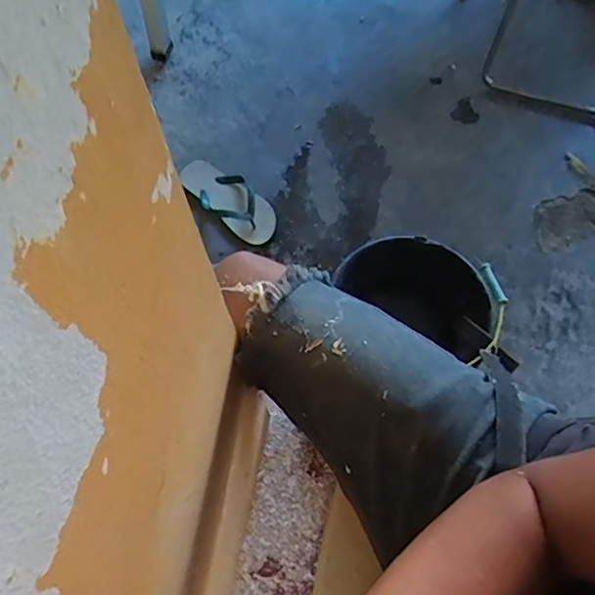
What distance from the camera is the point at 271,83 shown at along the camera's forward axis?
1.358 m

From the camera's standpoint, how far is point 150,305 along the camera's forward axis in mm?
275

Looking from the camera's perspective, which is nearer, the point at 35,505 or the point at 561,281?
the point at 35,505

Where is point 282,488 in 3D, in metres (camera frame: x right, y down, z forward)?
(-0.028, 0.352, 1.001)

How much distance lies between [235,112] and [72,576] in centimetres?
129.4

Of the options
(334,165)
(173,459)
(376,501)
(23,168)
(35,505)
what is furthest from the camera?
(334,165)

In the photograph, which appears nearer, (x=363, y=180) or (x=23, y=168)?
(x=23, y=168)

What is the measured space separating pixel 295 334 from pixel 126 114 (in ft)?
1.125

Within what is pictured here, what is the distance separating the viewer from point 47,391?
18.4 cm

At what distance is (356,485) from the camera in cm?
52.4

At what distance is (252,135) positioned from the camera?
1355mm

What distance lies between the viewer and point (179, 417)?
369 mm

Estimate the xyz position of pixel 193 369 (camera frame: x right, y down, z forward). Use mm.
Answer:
(-72, 49, 374)

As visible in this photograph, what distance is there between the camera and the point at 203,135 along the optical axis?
1.340 meters

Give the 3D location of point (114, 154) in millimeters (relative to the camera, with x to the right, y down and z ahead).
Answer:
(-68, -54, 204)

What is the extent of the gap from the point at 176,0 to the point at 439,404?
1.455m

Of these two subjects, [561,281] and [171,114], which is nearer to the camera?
[561,281]

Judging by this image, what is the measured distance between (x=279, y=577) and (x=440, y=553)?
74.4 centimetres

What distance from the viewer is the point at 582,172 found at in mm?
1281

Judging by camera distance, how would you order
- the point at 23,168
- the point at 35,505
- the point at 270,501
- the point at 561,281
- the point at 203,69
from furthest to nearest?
the point at 203,69 → the point at 561,281 → the point at 270,501 → the point at 35,505 → the point at 23,168

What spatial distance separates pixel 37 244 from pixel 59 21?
0.064m

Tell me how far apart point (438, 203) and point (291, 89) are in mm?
482

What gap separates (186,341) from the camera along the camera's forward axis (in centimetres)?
34.6
